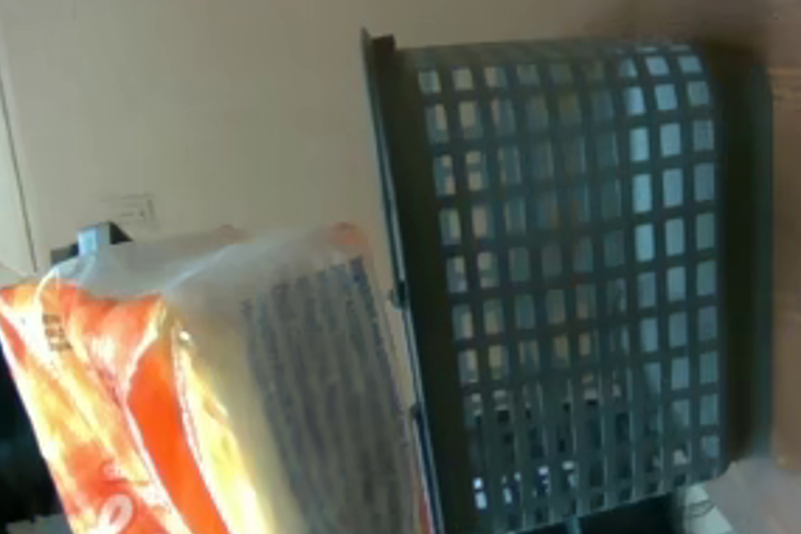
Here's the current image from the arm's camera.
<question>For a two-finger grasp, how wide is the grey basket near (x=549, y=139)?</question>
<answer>My estimate is 242 millimetres.</answer>
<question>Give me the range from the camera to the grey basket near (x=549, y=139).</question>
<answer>Approximately 624 millimetres.</answer>
